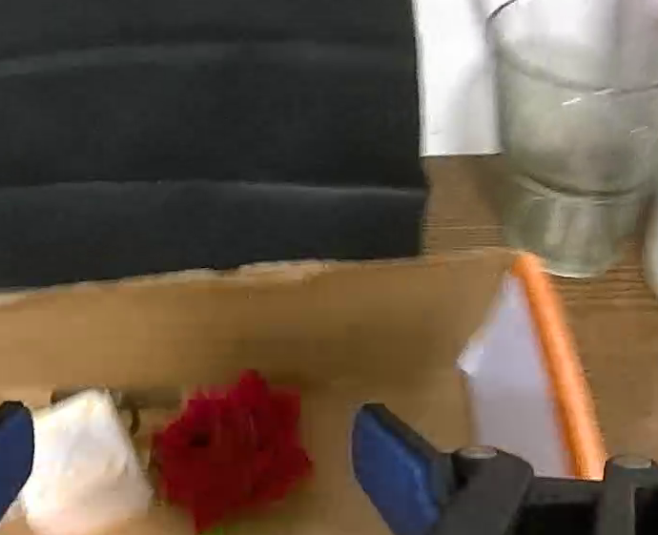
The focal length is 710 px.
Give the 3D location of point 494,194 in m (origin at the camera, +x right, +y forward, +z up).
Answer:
(0.086, 0.360, 0.037)

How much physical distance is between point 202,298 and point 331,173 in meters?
0.07

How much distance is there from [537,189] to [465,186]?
0.286 feet

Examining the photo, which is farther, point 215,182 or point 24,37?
point 215,182

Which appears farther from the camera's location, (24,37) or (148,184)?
(148,184)

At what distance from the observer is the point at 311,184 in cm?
27.4

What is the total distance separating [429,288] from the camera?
0.23 metres

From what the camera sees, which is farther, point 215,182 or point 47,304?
point 215,182

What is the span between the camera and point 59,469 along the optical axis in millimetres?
225

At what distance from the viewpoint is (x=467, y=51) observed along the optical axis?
346 mm

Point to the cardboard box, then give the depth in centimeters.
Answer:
[195,315], 24.1 centimeters

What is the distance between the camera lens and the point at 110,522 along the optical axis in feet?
0.77

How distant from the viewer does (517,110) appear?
0.26 metres

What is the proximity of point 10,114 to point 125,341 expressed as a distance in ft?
0.35

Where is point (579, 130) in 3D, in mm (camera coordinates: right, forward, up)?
(94, 249, 49)

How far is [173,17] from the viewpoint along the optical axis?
0.759ft

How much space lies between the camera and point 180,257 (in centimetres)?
31.0

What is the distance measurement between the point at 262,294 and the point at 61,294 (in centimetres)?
7.3
